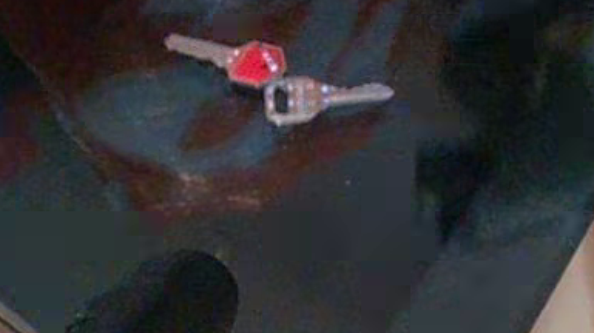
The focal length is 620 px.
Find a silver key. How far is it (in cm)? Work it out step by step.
Position in the image: (293, 97)
Opposite edges: (264, 101), (386, 101)
Size in pixels = 386 - 264 = 122 px
True size ≈ 4.5 cm
Depth = focal length · true size / size in pixels = 620 · 4.5 / 122 = 22.9 cm
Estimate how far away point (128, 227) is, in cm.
21.2
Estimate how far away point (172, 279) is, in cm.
8.3
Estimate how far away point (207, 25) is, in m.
0.24
